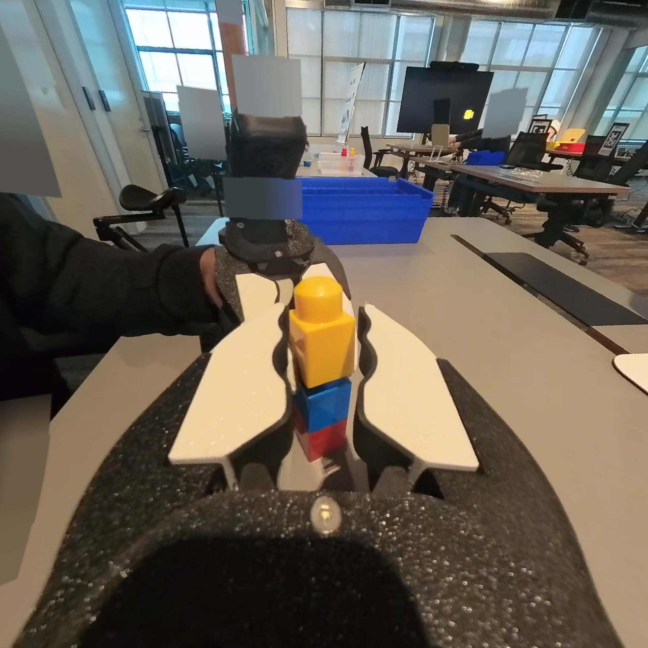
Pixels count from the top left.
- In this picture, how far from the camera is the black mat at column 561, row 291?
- 17.4 inches.
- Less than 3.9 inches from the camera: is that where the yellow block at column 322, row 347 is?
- No.
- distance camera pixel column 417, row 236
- 23.5 inches.
